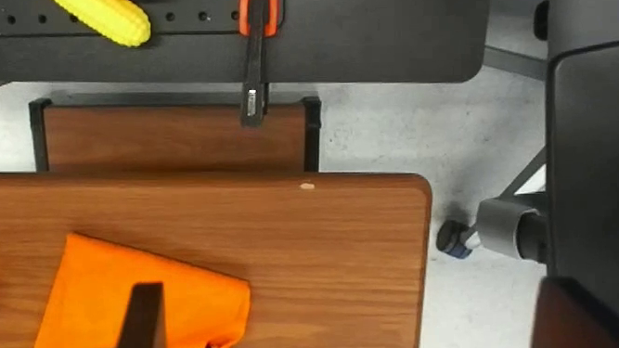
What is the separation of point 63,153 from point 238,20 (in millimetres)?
585

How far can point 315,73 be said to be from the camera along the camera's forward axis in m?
0.550

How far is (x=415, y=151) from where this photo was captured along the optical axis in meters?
1.294

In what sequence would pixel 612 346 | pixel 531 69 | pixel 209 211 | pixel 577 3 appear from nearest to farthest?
pixel 612 346, pixel 209 211, pixel 577 3, pixel 531 69

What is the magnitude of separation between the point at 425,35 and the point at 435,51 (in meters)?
0.015

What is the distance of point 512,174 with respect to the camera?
1.307 meters

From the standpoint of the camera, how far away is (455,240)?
51.01 inches

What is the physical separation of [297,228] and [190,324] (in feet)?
0.390

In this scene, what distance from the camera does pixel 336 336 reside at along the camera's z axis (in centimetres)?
56.9

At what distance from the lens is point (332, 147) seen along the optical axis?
1288mm

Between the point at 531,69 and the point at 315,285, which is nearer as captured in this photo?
the point at 315,285

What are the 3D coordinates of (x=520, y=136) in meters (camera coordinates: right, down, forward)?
(0.375, -0.064, 1.289)

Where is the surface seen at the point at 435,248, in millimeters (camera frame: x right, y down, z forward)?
(238, 144, 1327)

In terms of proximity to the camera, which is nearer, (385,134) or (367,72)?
(367,72)

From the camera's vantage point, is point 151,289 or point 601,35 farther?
point 601,35

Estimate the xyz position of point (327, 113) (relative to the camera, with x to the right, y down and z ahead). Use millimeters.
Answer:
(29, -108, 1268)

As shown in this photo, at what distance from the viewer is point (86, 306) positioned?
546 mm

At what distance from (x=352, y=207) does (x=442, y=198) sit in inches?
31.86

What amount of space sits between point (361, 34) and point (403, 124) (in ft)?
2.451

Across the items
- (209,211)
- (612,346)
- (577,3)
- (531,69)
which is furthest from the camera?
(531,69)

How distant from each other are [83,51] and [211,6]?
0.354 feet

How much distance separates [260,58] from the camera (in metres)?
0.520

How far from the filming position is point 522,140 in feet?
4.235
